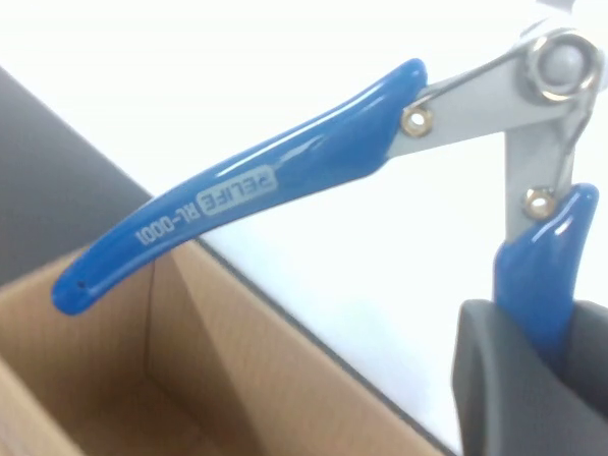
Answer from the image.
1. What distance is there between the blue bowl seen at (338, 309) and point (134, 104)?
I'd need a view that shows the blue bowl, and this one doesn't.
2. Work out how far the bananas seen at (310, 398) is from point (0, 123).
I don't see any bananas in this image.
3. Need to know if the box seen at (128, 388) is further from the camera than point (316, 372). Return a boolean.
true
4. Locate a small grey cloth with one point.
I can't find the small grey cloth in this picture.
5. More than 30 cm between the camera and point (16, 227)? Return a boolean.
true
6. Depth reading at point (237, 255)?
about 48.7 cm
